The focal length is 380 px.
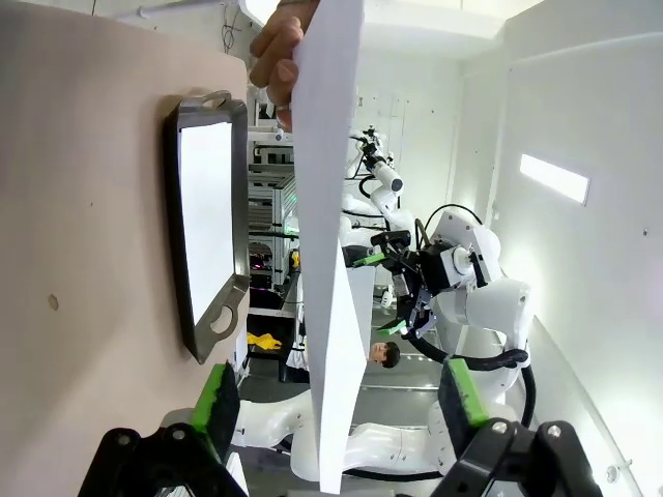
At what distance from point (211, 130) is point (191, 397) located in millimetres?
434

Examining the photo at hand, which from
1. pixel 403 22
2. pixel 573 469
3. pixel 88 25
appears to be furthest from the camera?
pixel 403 22

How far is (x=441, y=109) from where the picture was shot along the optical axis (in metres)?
4.662

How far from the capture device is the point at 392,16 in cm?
333.5

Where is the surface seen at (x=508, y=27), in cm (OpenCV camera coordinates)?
(192.8, -243.3, 321.6)

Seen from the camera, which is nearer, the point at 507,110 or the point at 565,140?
the point at 565,140

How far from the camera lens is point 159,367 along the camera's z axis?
0.452m

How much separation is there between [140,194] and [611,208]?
2.400 m

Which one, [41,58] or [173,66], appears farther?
[173,66]

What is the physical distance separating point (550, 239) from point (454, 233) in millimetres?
2538

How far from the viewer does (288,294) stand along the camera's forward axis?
2.524m

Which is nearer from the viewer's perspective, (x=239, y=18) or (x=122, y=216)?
(x=122, y=216)

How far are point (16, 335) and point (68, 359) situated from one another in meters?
0.074

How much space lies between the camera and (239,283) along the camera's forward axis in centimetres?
75.4

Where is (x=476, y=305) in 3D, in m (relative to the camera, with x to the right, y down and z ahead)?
(0.248, 0.091, 0.599)

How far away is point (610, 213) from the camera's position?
181.4cm

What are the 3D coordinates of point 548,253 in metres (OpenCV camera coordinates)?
(1.700, 0.005, 2.576)

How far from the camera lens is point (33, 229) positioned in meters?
0.224

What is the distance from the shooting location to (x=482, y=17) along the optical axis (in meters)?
3.266

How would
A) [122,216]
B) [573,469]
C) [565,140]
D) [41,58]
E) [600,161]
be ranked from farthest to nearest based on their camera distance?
[565,140] → [600,161] → [122,216] → [41,58] → [573,469]

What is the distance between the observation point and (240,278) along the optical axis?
76.0cm

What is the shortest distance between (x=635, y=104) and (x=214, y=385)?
243.6cm

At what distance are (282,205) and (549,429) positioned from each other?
2075 millimetres
